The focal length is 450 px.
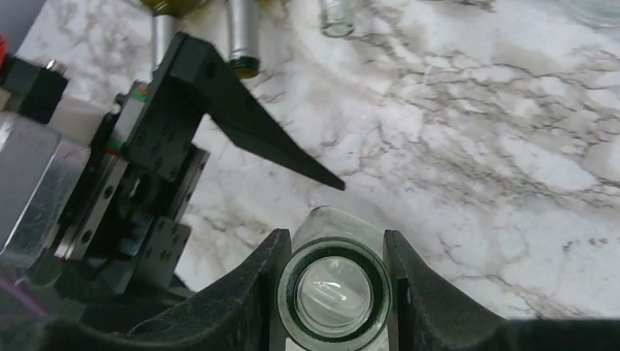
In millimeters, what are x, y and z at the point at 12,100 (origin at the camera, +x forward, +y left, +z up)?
(146, 90, 23)

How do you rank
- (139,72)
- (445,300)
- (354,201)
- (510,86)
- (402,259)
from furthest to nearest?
1. (139,72)
2. (354,201)
3. (510,86)
4. (402,259)
5. (445,300)

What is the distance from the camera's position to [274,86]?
1.492ft

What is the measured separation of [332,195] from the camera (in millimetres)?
407

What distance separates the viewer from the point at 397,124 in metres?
0.387

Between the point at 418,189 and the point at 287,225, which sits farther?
the point at 287,225

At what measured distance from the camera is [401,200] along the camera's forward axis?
37.6cm

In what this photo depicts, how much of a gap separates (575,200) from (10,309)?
0.651 m

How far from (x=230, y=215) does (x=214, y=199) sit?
0.027 meters

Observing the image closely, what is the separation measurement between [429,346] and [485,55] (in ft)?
1.139

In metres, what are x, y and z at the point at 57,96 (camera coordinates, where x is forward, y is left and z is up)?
(0.155, 0.082, 0.026)

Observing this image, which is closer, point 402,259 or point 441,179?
point 402,259

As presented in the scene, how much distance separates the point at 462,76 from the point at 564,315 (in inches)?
7.97

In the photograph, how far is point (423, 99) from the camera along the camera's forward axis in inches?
14.94

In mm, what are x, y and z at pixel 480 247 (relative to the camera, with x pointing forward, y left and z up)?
(339, -134, -56)

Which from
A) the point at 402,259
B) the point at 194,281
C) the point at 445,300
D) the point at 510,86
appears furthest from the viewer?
the point at 194,281

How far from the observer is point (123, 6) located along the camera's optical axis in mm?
582

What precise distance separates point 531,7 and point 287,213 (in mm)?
276

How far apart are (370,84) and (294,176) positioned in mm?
111

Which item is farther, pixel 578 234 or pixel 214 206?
pixel 214 206

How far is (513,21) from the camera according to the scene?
0.353 meters

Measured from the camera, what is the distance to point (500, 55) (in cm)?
35.3

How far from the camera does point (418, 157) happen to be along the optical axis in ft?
1.227
